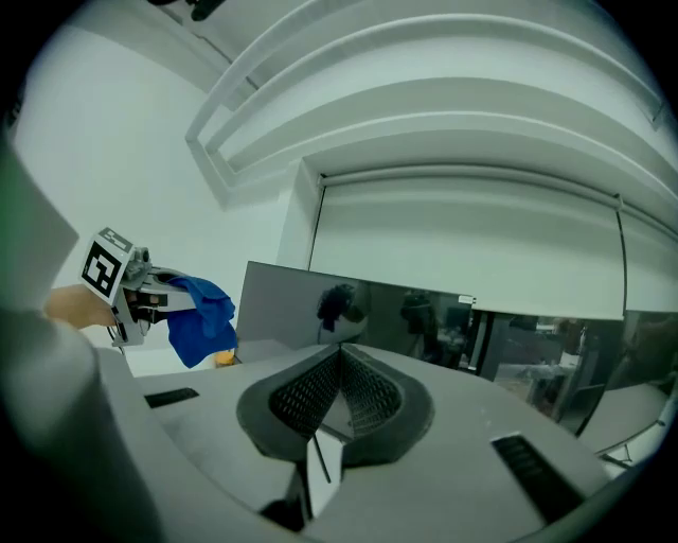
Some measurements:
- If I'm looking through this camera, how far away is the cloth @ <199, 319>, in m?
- Roughly 0.188 m from the viewpoint.
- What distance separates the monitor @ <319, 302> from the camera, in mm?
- I'd estimate 352 mm.
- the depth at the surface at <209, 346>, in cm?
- 19.9 cm.
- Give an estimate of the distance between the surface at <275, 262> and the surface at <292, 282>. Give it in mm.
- ~349 mm
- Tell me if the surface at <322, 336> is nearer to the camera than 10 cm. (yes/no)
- no
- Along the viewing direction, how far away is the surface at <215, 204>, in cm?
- Roughly 105.9 cm.
